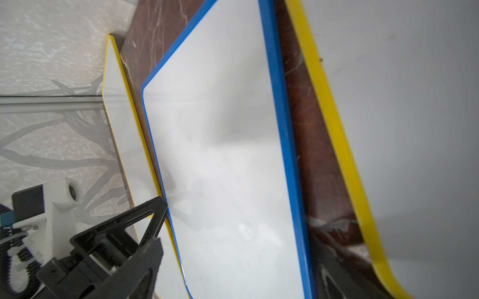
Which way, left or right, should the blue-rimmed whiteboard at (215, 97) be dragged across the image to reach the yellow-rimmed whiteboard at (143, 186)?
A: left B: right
A
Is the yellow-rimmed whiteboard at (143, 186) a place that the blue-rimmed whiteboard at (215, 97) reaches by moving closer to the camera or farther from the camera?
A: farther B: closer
A
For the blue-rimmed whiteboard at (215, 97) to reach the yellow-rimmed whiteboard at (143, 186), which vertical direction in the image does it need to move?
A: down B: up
A
